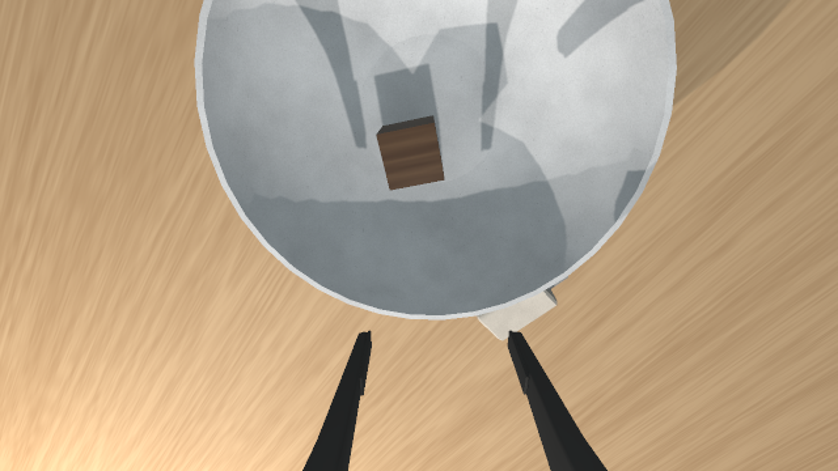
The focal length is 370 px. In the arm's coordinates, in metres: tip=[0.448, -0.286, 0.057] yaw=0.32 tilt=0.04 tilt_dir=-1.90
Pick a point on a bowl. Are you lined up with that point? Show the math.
Bowl: pixel (507, 130)
Going straight down, the gripper lands at: (437, 276)
Error right in the picture ≈ 0.039 m
Error up in the picture ≈ 0.080 m
Picture right, in the arm's axes = (cos(yaw), sin(yaw)) = (cos(0.32), sin(0.32)) = (0.949, 0.315)
Picture up, in the arm's axes = (-sin(yaw), cos(yaw)) = (-0.315, 0.949)
Move = error right · picture right + error up · picture up = 0.039 · (0.949, 0.315) + 0.080 · (-0.315, 0.949) = (0.012, 0.088) m
Goal = tip + move = (0.448, -0.286) + (0.012, 0.088) = (0.460, -0.198) m
Length of the move = √(0.012² + 0.088²) = 0.089 m
Lined up (within 0.02 m)? 0.089 ≥ 0.02, so no
